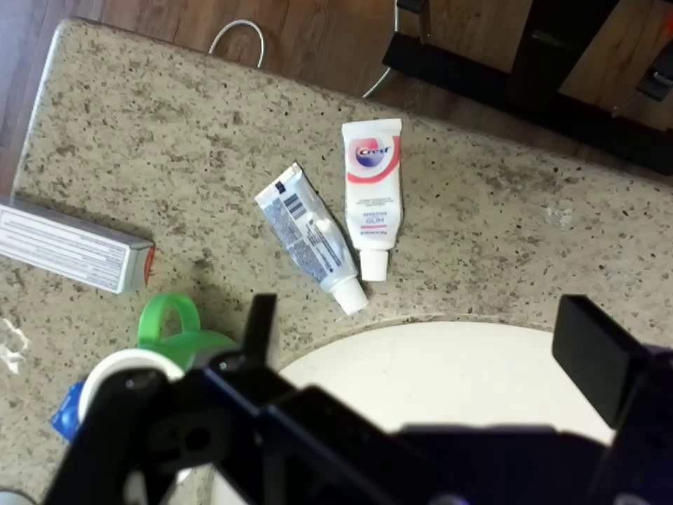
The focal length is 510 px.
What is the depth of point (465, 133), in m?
0.31
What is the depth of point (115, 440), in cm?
9.0
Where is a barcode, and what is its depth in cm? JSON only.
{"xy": [294, 206], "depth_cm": 33.3}
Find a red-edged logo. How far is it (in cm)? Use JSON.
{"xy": [371, 156], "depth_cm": 32.1}
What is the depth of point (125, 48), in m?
0.36
